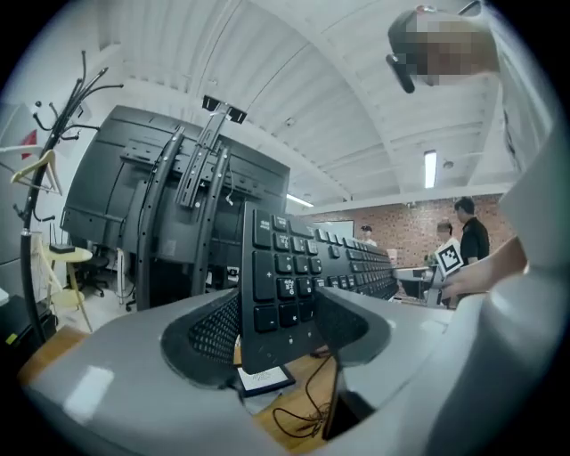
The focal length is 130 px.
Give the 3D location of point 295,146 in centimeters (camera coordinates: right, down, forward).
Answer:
(25.9, -147.0, 221.3)

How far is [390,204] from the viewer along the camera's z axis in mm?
2860

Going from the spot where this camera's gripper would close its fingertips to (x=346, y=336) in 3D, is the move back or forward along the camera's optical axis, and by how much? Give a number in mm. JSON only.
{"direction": "back", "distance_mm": 52}

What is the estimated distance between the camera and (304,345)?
0.087 metres

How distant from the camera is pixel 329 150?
2163mm

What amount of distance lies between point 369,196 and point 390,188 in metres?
0.629

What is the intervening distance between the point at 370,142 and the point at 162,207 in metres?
2.700

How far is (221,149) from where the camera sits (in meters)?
0.615

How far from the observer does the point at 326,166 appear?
265.1cm

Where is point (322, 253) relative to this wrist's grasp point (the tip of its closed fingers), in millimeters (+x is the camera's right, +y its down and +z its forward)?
(32, -28, 15)

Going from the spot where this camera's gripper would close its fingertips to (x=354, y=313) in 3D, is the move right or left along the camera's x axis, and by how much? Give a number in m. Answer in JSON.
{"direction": "right", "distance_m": 0.028}

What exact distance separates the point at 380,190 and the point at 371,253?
158.26 inches

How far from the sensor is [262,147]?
7.604 ft

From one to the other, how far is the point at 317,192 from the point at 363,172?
154.7cm

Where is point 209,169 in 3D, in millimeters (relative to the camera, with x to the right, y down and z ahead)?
(-300, -243, 501)

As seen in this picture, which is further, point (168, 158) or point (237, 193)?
point (237, 193)

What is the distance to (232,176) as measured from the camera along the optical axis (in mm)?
560

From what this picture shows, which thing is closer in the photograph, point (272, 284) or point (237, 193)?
point (272, 284)

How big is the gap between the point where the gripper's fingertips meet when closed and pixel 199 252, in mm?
438

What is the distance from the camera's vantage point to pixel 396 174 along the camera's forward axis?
2.106 metres

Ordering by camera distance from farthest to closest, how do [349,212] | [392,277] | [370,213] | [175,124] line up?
[349,212]
[370,213]
[175,124]
[392,277]

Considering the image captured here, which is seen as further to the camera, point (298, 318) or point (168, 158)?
point (168, 158)

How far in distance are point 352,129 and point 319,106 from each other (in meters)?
0.628

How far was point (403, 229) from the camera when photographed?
8.237 feet

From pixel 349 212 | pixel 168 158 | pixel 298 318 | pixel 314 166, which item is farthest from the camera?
pixel 349 212

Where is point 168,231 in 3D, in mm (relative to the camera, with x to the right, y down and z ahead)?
(-448, 16, 444)

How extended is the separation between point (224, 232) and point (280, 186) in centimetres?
44.8
